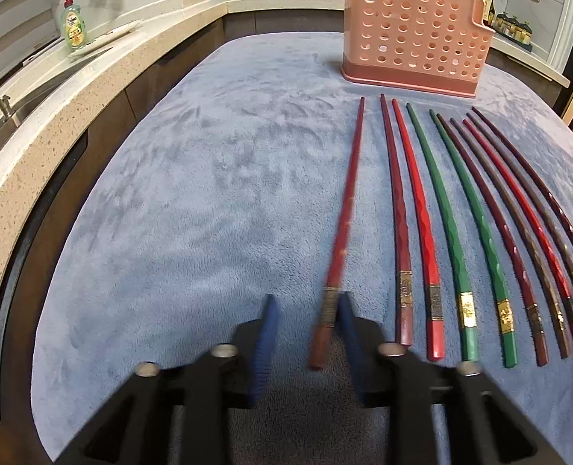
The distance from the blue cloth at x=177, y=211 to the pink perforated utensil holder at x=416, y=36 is 29 centimeters.
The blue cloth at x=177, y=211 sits 16 centimeters from the camera.
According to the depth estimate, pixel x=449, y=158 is 18 centimeters from the camera.
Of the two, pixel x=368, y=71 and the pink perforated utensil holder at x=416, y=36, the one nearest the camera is the pink perforated utensil holder at x=416, y=36.
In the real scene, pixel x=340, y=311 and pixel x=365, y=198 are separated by 8 centimeters, point to point.
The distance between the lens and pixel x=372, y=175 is 17 centimeters.
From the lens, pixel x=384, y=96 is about 23 centimeters away.
